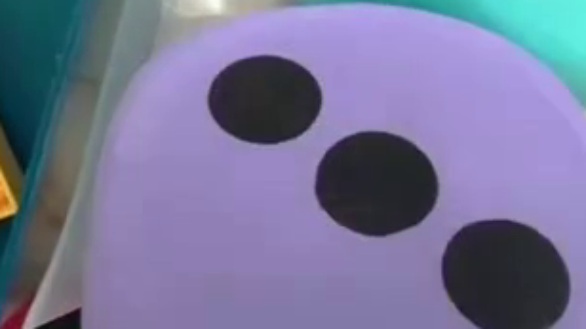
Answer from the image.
estimated 3D distance, the purple die seen at (x=356, y=265) to pixel (x=430, y=151)	18 mm
the purple die seen at (x=356, y=265) camera depth	74 mm
estimated depth of pixel (x=430, y=151)	80 mm
depth gap pixel (x=16, y=236) vs pixel (x=533, y=238)	66 mm
camera-to-pixel (x=40, y=210) distance	193 mm
estimated depth of pixel (x=326, y=301)	73 mm
pixel (x=136, y=151) camera distance	78 mm
camera-to-pixel (x=25, y=253) distance	192 mm
